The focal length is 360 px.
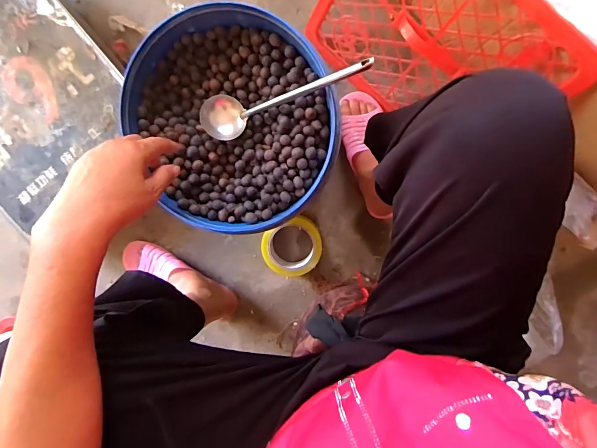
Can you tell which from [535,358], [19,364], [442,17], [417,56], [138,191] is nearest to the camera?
[19,364]

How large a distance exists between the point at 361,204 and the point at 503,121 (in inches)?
17.69

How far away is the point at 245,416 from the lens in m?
0.399

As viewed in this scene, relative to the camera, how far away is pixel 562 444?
8.42 inches

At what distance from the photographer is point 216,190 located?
482mm

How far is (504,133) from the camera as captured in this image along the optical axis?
23.1 centimetres

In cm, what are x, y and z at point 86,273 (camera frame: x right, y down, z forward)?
(-16.1, 3.8, 27.4)

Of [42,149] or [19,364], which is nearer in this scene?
[19,364]

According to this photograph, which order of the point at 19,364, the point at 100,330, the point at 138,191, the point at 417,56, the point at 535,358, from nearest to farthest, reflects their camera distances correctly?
1. the point at 19,364
2. the point at 138,191
3. the point at 100,330
4. the point at 417,56
5. the point at 535,358

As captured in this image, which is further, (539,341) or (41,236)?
(539,341)

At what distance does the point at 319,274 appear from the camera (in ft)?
2.299

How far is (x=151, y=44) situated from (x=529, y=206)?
1.379 ft

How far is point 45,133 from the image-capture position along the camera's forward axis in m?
0.592

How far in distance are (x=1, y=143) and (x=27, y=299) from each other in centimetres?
47.8

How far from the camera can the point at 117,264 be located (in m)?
0.714

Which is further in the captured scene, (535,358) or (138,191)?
(535,358)

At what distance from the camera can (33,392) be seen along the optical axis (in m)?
0.247

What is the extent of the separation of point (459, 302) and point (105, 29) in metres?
0.730

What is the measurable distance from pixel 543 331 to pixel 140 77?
72.4cm

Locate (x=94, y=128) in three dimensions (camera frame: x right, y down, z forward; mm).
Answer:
(-334, -156, 589)

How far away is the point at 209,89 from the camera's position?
1.510 ft

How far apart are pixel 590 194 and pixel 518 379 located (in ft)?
1.425

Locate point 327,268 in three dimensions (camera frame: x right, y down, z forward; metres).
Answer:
(0.057, 0.086, 0.699)
